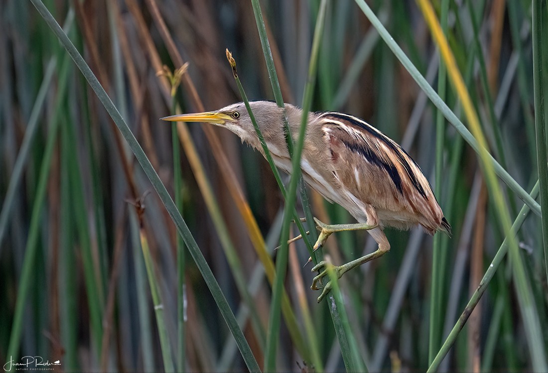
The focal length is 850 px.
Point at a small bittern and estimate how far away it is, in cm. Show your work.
Location: (341, 171)
Edge pixels: (162, 118), (449, 234)
Apparent span = √((449 − 162)² + (234 − 118)²) = 310 px
Real span ≈ 30.0 cm
Depth = focal length × real span ÷ apparent span = 850 × 30.0 ÷ 310 = 82.3 cm
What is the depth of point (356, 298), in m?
1.014
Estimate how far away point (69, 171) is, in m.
0.893
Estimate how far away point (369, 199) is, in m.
0.825
